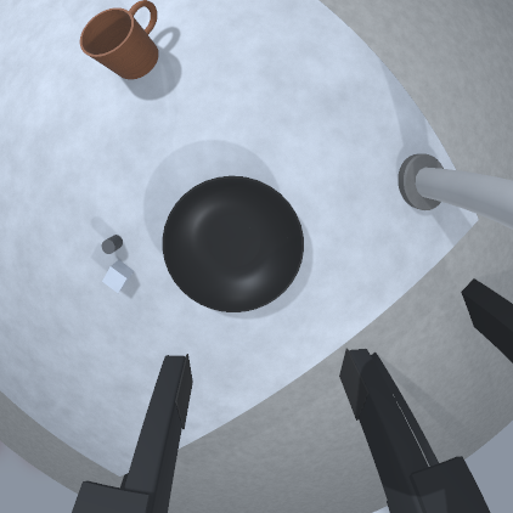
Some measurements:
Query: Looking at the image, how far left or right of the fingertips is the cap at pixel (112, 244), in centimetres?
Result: 19.8cm left
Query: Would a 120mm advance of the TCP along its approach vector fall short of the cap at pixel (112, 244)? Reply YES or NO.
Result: YES
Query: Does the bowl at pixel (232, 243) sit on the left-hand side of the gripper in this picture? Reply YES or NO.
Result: YES
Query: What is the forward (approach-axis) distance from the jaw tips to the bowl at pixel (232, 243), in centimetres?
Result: About 30.3cm
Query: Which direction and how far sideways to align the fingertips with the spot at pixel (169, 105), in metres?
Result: 0.110m left
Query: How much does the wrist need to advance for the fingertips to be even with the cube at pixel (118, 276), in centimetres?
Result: About 27.6cm
